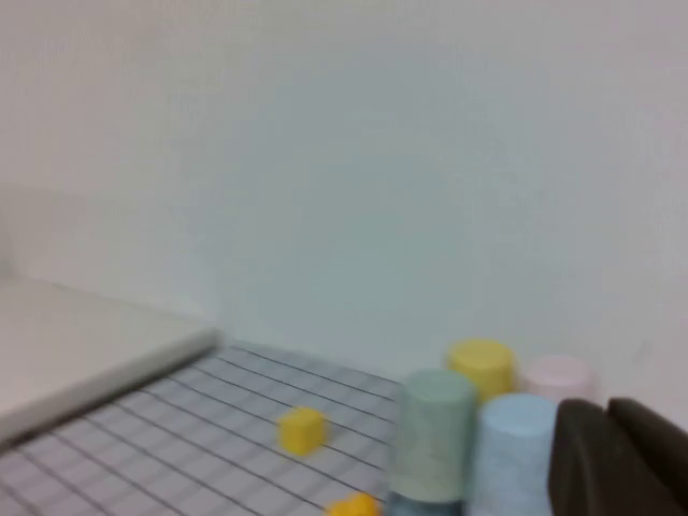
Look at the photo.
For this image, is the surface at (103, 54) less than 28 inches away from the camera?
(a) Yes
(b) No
b
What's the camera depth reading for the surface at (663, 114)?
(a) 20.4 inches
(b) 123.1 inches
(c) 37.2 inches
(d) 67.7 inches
a
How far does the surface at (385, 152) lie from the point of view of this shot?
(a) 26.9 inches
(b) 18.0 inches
a
